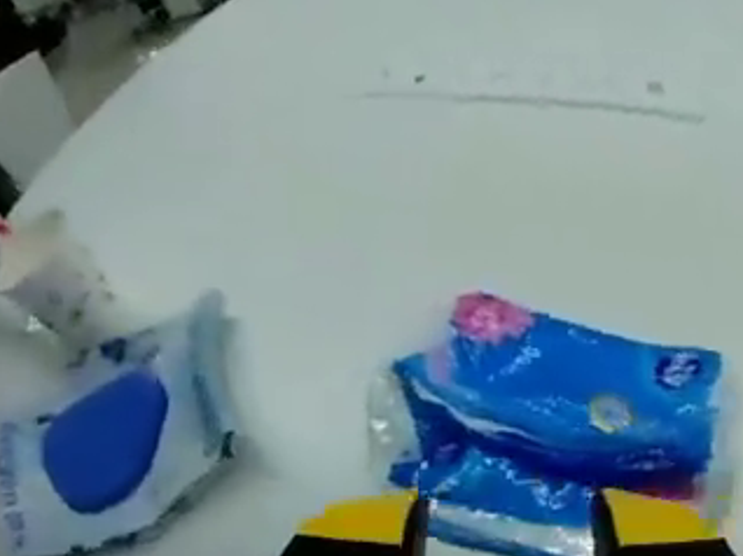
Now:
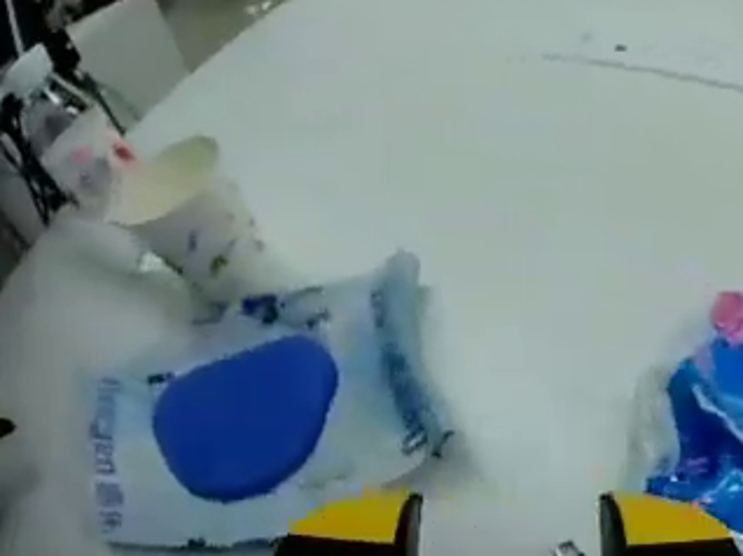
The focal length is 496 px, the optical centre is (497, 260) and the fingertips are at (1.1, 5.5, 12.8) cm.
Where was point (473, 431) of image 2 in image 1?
[265, 434]
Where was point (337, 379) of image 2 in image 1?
[167, 402]
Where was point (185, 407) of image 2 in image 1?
[63, 440]
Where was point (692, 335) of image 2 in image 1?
[437, 334]
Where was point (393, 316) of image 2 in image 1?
[199, 345]
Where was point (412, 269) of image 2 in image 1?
[217, 304]
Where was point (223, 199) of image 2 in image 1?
[73, 261]
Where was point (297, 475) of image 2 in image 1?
[142, 484]
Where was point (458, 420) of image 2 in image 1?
[251, 426]
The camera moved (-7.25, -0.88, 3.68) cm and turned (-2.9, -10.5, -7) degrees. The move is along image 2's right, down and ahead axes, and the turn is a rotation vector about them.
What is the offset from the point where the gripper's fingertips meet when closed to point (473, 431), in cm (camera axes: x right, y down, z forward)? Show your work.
Same point in image 1: (265, 434)
Lens distortion: too large to triangulate
Estimated depth ≈ 20.1 cm
Right of the camera ≈ -1.0 cm
Down from the camera ≈ 7.2 cm
From the fingertips = (right, down, depth) − fingertips = (-1.0, 7.2, 20.1) − (1.1, 5.5, 12.8) = (-2.1, 1.7, 7.3) cm
Between the fingers? no
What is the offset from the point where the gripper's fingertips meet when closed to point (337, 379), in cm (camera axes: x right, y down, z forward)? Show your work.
Same point in image 1: (167, 402)
Lens distortion: too large to triangulate
Estimated depth ≈ 21.6 cm
Right of the camera ≈ -7.4 cm
Down from the camera ≈ 5.5 cm
From the fingertips = (right, down, depth) − fingertips = (-7.4, 5.5, 21.6) − (1.1, 5.5, 12.8) = (-8.5, 0.0, 8.8) cm
Between the fingers? no
